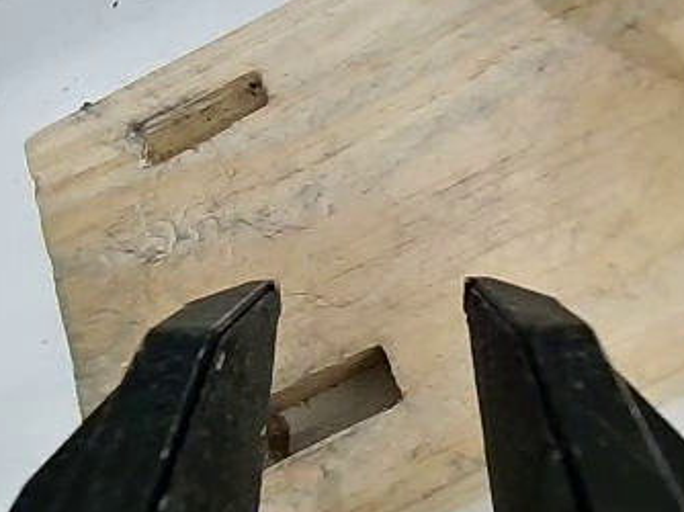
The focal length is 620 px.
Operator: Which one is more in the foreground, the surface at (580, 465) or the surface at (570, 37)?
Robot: The surface at (580, 465).
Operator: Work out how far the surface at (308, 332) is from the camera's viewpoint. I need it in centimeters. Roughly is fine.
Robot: 14 centimeters.
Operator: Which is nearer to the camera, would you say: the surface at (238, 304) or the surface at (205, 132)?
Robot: The surface at (238, 304).
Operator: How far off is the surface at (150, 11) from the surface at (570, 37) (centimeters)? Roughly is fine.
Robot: 17 centimeters.
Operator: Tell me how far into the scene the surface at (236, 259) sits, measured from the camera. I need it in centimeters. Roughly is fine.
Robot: 16 centimeters.
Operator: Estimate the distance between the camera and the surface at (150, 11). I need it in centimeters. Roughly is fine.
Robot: 25 centimeters.
